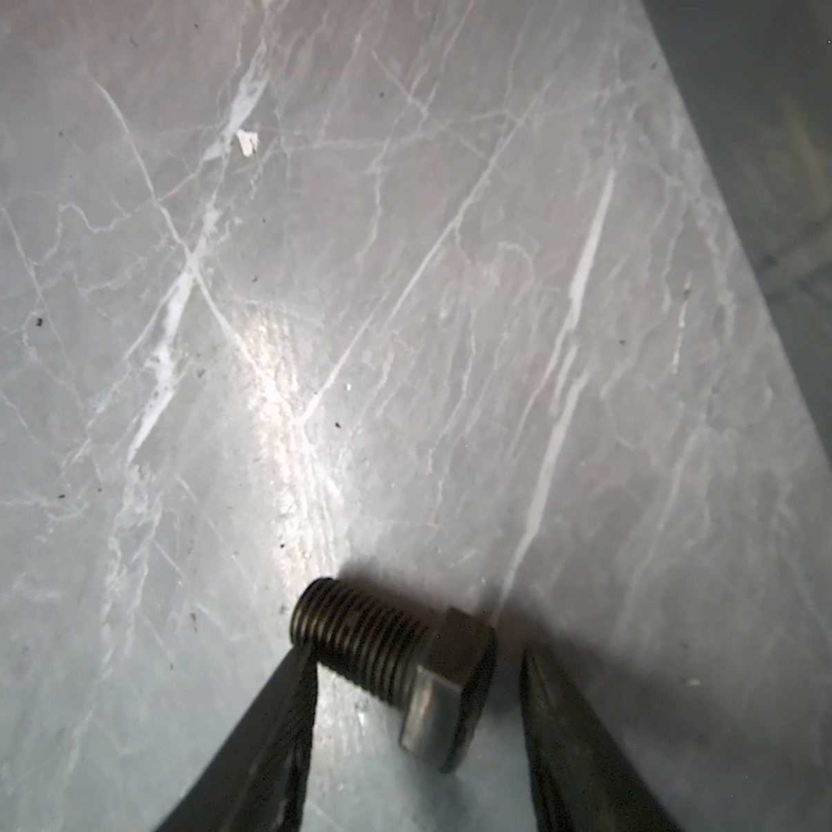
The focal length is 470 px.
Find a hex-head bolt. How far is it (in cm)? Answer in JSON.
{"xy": [425, 668], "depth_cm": 8.1}
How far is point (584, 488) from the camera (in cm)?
9.7
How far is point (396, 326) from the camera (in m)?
0.109
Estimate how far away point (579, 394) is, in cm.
9.8
